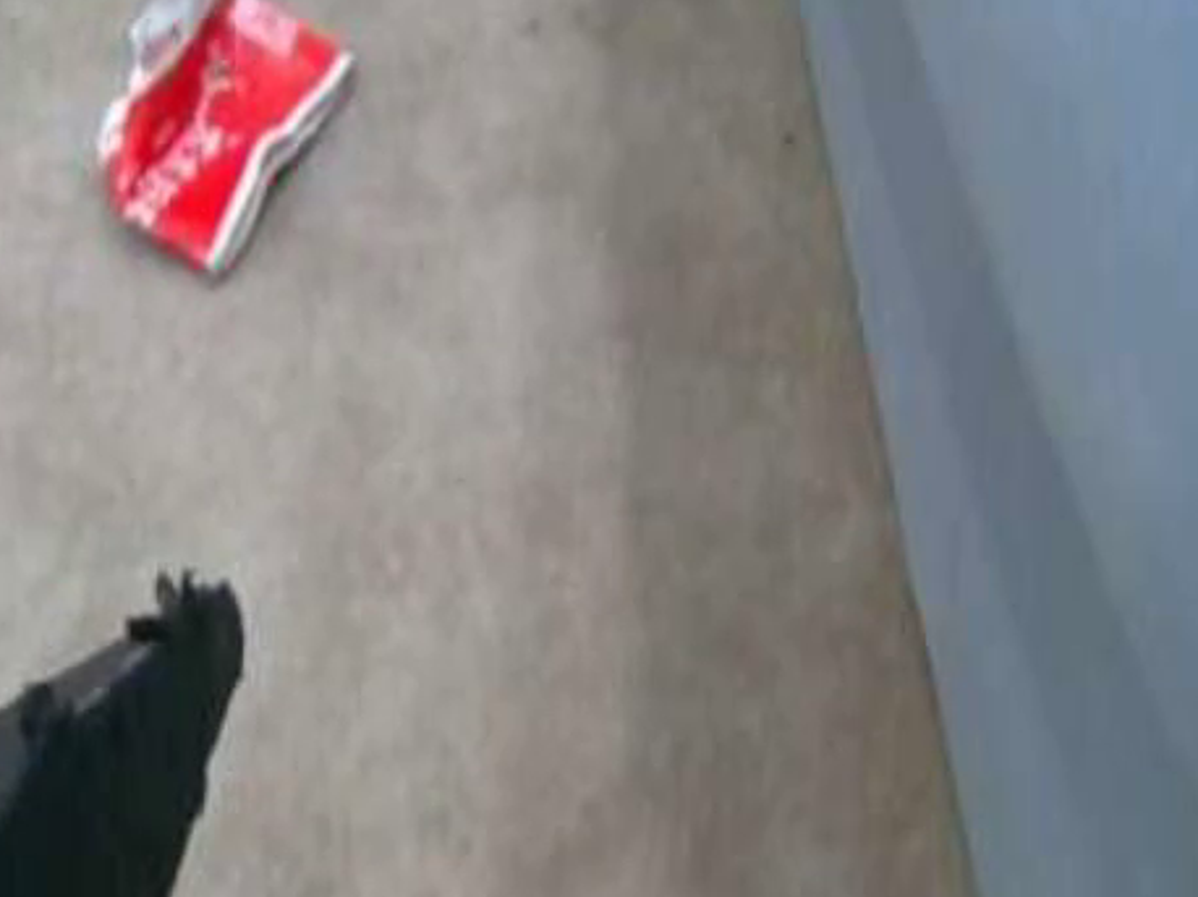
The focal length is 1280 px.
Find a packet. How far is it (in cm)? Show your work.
Pixel: (218, 113)
Edge pixels: (129, 225), (277, 3)
Size in pixels = √((277 - 129)² + (225 - 3)²) = 267 px
Physical size ≈ 15.3 cm
Depth = focal length × physical size / size in pixels = 1280 × 15.3 / 267 = 73.3 cm
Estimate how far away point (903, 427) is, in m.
0.537
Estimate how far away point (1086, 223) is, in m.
0.249
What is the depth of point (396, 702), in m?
0.517
